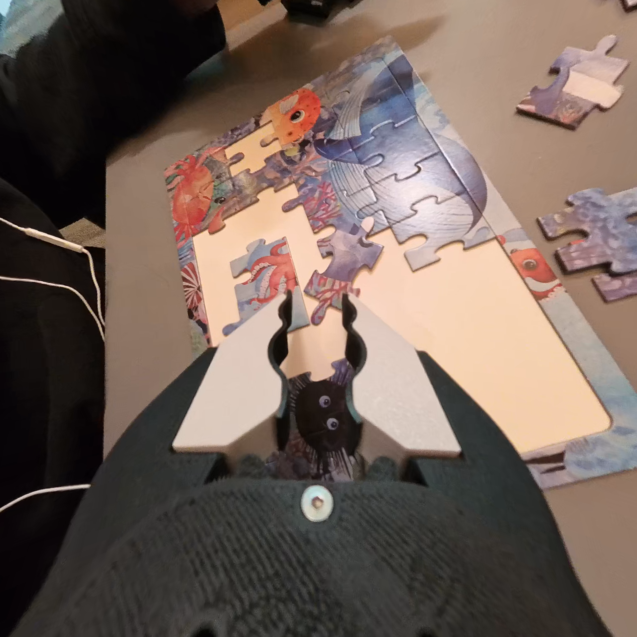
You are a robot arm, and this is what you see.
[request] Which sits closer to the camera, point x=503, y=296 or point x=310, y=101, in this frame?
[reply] point x=503, y=296
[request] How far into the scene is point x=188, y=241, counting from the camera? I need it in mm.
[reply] 217
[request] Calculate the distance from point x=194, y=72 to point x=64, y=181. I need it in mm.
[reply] 176
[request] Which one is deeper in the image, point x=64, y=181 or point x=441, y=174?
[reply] point x=64, y=181
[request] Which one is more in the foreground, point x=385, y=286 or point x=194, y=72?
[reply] point x=385, y=286
